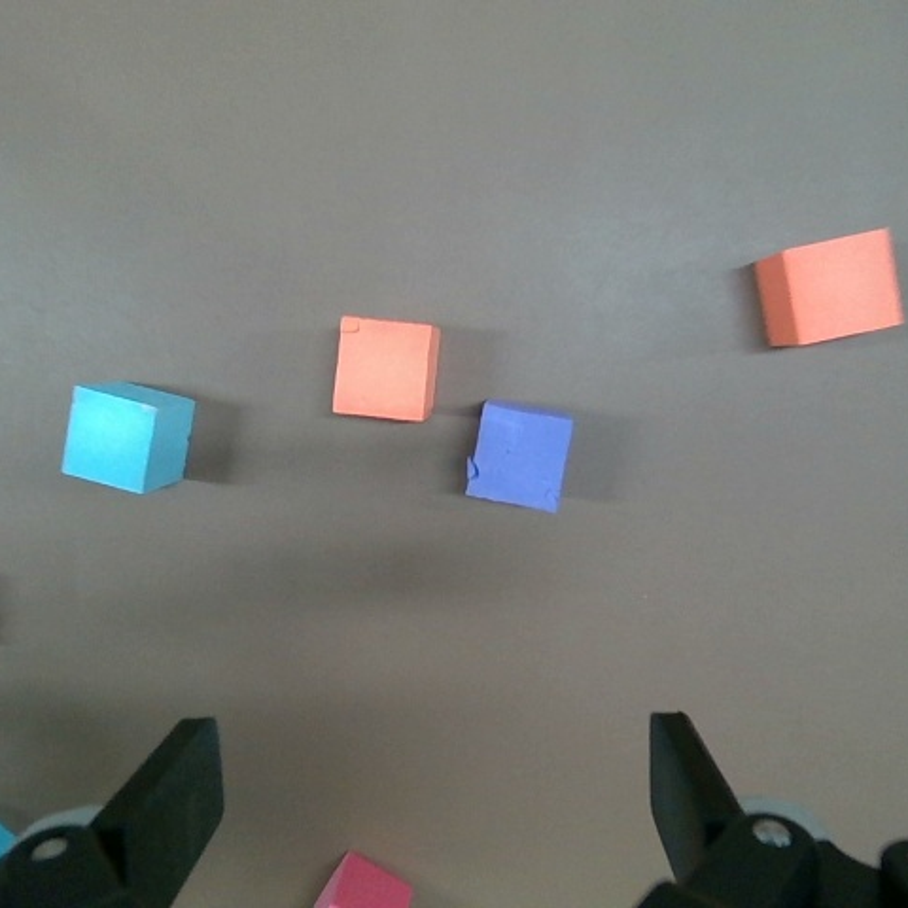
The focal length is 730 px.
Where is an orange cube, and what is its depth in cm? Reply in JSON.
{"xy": [831, 288], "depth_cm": 44.2}
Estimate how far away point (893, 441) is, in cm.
50.9
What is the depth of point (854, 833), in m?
0.554
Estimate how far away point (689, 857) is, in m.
0.122
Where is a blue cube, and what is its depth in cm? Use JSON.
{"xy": [129, 430], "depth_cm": 48.3}
